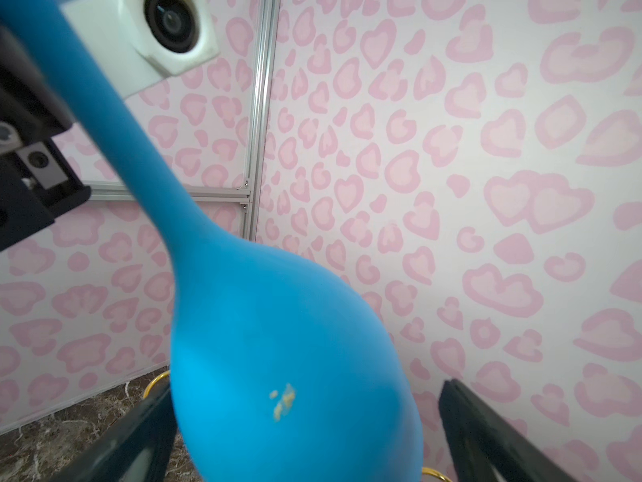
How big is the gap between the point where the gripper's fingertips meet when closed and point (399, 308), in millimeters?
465

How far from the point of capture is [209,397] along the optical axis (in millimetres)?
63

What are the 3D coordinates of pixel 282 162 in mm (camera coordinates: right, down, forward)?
(-101, -189, 691)

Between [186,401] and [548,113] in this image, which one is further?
[548,113]

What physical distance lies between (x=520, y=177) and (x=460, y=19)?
252 mm

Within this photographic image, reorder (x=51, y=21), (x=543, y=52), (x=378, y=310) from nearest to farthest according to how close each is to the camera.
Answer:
(x=51, y=21) < (x=543, y=52) < (x=378, y=310)

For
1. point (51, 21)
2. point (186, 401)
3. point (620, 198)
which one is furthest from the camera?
point (620, 198)

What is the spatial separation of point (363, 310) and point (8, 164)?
0.135 metres

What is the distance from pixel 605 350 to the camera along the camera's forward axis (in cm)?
35.9

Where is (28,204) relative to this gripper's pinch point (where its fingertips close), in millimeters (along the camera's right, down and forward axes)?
(-105, -64, 2)

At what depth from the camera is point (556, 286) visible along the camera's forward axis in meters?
0.386

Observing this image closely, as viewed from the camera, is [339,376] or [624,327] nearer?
[339,376]

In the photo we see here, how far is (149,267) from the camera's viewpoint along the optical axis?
0.614m

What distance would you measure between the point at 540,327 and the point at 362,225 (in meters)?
0.318

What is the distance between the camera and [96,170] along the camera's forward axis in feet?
1.616

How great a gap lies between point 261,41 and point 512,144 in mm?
593

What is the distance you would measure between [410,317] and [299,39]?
62.1 centimetres

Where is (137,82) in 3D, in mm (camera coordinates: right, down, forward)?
(-80, -64, 113)

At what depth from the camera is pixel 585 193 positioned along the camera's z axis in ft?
1.192

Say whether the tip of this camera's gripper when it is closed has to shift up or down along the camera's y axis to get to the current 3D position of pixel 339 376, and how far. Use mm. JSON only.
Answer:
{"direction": "up", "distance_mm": 19}

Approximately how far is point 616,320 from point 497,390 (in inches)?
7.00

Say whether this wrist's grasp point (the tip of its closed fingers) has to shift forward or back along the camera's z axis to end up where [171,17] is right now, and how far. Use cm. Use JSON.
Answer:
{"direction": "forward", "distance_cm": 1.9}

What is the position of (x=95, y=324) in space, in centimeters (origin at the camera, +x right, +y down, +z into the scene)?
(-49.0, 17.0, 55.8)

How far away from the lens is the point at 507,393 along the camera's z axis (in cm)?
42.6

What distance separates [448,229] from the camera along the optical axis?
0.466 meters

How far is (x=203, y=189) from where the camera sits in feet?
2.053

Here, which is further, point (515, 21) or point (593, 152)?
point (515, 21)
